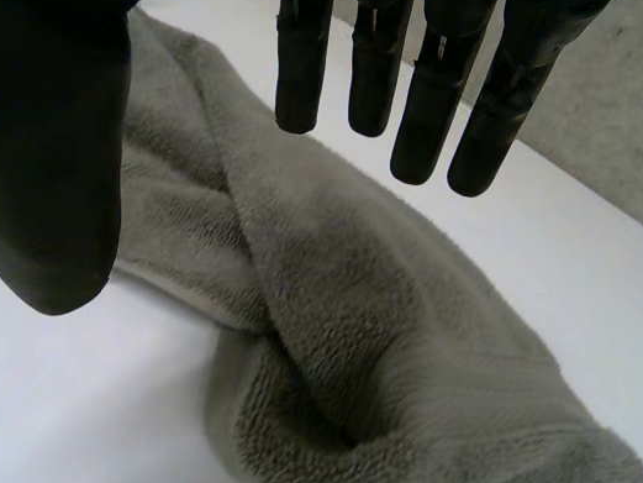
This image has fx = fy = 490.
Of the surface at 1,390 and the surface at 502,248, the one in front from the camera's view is the surface at 1,390.
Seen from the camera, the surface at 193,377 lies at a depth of 27 centimetres.
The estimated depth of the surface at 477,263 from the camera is 43 centimetres.
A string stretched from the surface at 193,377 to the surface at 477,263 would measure 27 centimetres.
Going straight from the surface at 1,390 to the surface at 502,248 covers 40 centimetres.
